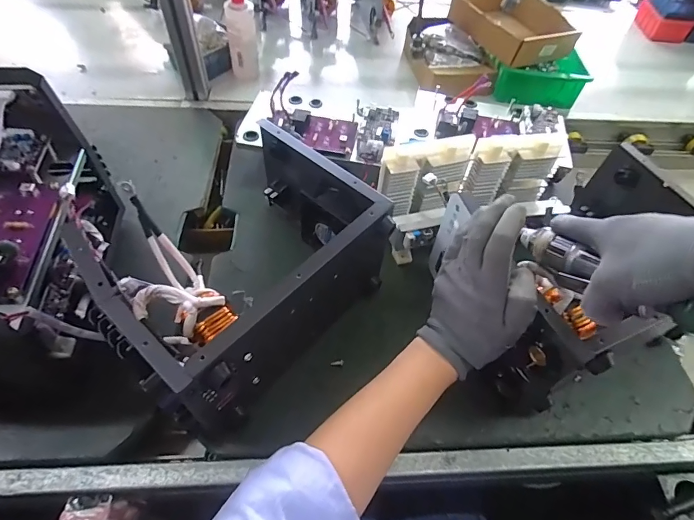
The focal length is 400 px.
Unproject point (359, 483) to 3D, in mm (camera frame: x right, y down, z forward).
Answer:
(10, 178, 321)

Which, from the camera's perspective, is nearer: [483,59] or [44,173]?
[44,173]

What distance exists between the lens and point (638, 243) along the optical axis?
0.274 m

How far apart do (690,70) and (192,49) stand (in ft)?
3.862

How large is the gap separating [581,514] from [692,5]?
126.3 cm

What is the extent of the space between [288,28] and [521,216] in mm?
951

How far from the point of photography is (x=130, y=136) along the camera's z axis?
0.685 m

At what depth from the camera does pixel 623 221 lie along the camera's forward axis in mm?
297

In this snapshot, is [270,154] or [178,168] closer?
[270,154]

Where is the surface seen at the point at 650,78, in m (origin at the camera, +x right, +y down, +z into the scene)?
(0.816, -0.487, 1.079)

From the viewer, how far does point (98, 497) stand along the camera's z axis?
1.312 ft

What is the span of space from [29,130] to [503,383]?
571 mm

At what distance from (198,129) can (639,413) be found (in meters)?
0.772

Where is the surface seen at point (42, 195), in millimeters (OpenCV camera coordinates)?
(-310, -66, 414)

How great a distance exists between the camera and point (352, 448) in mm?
327

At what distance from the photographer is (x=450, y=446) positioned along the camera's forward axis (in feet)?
1.396

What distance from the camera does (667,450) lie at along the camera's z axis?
433 mm

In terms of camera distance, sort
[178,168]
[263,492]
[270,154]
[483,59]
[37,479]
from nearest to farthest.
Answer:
[263,492]
[37,479]
[270,154]
[178,168]
[483,59]

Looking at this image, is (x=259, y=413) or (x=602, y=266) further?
(x=259, y=413)

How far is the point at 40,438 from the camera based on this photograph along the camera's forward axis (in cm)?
41.7

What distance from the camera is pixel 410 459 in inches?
16.43

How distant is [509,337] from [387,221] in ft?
0.533

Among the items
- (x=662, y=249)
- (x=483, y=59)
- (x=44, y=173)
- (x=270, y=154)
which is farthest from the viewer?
(x=483, y=59)
